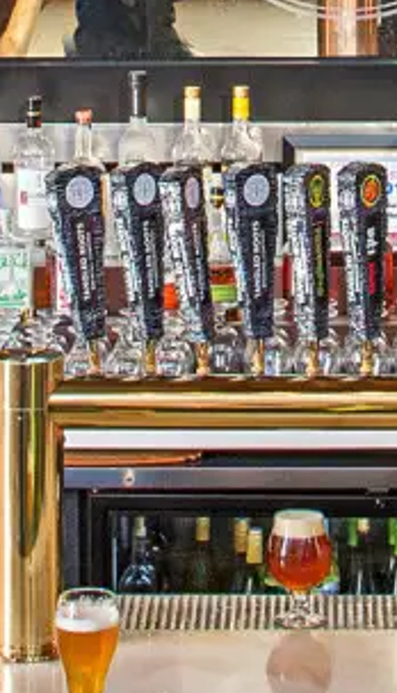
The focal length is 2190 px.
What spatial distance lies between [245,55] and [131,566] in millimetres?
1268

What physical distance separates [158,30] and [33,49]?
0.29 metres

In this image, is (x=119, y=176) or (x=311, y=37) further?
(x=311, y=37)

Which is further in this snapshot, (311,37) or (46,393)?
(311,37)

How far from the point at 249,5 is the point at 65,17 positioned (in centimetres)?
42

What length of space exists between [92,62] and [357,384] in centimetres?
251

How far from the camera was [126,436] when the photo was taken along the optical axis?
4.22 metres

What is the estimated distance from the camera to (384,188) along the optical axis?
2.61 metres

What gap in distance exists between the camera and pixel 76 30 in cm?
497

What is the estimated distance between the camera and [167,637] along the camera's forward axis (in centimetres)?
273

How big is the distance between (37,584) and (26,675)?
0.11 meters

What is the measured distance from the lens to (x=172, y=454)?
4.30 metres

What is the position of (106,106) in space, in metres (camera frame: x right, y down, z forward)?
(-0.21, -0.55, 4.99)

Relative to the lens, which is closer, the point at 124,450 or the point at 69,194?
the point at 69,194

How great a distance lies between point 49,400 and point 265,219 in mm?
333

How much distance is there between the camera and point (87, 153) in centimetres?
498

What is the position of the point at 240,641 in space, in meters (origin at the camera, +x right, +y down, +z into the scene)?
(0.05, 0.36, 2.70)

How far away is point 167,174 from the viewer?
101 inches

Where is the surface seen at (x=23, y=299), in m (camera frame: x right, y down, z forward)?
(-0.38, -0.10, 4.74)

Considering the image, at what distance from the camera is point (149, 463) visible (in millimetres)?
4274

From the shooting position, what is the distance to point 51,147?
16.4ft
